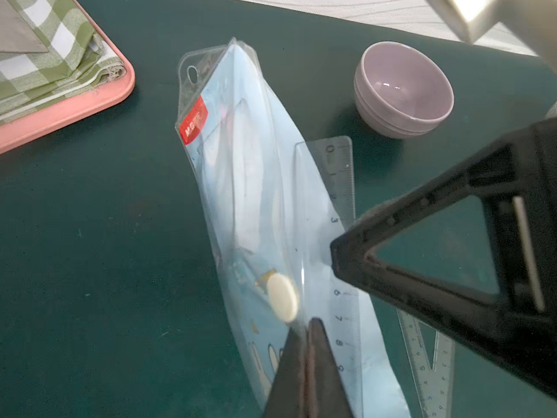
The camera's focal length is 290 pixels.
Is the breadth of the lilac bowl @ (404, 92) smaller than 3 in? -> Nope.
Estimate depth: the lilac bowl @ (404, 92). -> About 36.1 cm from the camera.
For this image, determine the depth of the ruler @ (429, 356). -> That's 24.7 cm.
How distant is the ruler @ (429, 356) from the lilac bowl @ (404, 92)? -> Roughly 26.9 cm in a straight line.
